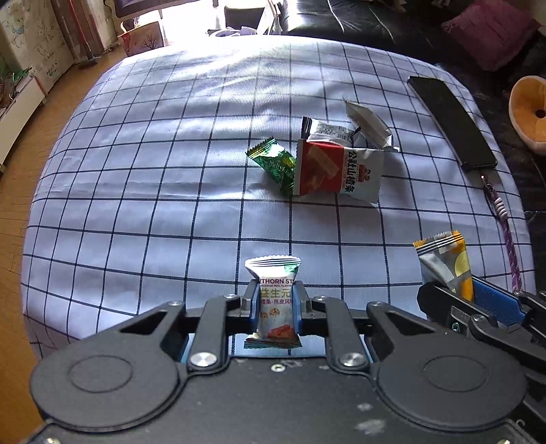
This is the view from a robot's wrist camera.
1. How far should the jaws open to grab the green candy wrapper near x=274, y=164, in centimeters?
Around 2.6 cm.
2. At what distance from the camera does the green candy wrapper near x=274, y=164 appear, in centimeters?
Around 21.9 cm.
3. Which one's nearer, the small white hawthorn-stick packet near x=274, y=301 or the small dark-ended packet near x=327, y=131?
The small white hawthorn-stick packet.
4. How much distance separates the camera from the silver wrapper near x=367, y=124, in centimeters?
Around 23.4 cm.
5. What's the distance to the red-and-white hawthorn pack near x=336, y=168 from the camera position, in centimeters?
Around 21.4 cm.
